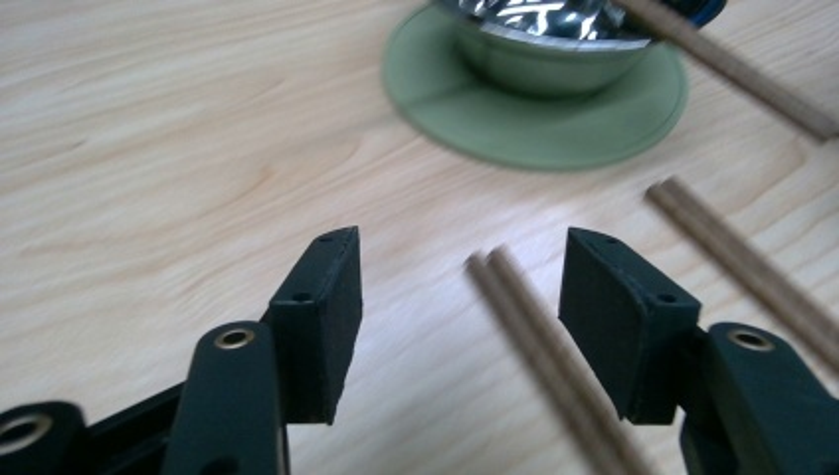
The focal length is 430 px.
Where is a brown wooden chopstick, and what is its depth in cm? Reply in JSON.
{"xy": [551, 363], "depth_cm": 13.9}
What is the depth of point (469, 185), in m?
0.187
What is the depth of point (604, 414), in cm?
13.2
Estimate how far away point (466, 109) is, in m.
0.209
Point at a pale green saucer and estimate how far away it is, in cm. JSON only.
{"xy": [562, 133], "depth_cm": 19.9}
